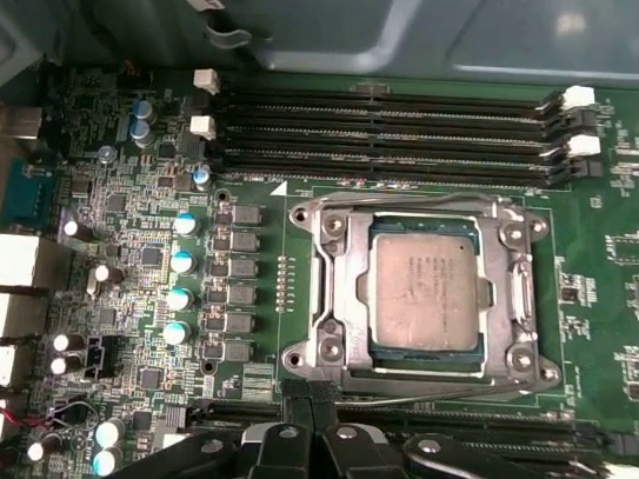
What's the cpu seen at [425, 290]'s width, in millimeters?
~41 millimeters
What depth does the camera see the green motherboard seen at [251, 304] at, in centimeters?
~17.4 centimeters
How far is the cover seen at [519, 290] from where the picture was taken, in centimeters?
~17.3 centimeters
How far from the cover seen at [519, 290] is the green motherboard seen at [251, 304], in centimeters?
~10.1 centimeters
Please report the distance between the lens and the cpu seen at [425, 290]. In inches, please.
~6.8 inches
